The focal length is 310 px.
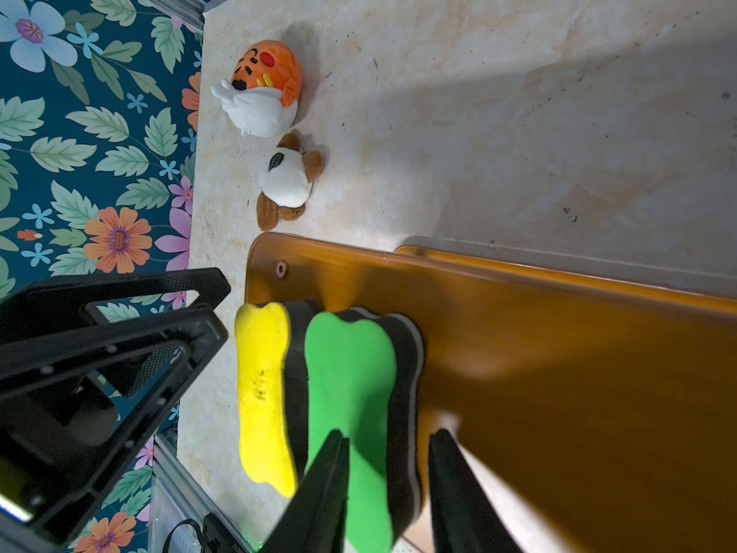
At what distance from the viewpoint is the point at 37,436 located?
10.6cm

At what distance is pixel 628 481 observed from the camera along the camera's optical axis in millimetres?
73

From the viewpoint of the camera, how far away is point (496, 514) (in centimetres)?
6.4

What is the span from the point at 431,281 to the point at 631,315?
52mm

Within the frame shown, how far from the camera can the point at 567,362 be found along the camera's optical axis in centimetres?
8.0

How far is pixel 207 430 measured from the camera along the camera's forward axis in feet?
1.664

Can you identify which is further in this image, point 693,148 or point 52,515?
point 693,148

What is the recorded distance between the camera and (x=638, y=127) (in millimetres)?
178

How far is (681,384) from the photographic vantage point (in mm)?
67

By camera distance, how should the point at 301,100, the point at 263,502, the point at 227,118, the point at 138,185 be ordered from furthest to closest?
the point at 138,185 > the point at 227,118 > the point at 263,502 > the point at 301,100

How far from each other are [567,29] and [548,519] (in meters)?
0.259

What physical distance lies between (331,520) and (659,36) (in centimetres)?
27.5

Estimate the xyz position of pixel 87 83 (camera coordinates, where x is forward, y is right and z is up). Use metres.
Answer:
(0.480, -0.428, 0.275)

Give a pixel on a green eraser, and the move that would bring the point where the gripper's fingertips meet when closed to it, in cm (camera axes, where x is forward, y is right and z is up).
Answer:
[348,379], offset (0.6, -1.0, 1.7)

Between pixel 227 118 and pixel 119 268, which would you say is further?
pixel 119 268

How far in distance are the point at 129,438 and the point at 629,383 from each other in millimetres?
160

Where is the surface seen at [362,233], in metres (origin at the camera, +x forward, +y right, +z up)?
(0.308, -0.005, 0.040)

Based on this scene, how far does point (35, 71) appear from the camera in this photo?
0.439 m
